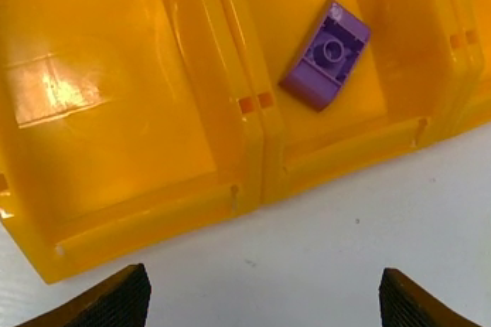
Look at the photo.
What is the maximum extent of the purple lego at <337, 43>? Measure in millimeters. 58 mm
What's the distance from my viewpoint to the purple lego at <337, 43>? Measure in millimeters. 330 mm
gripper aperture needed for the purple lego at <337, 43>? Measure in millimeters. 32 mm
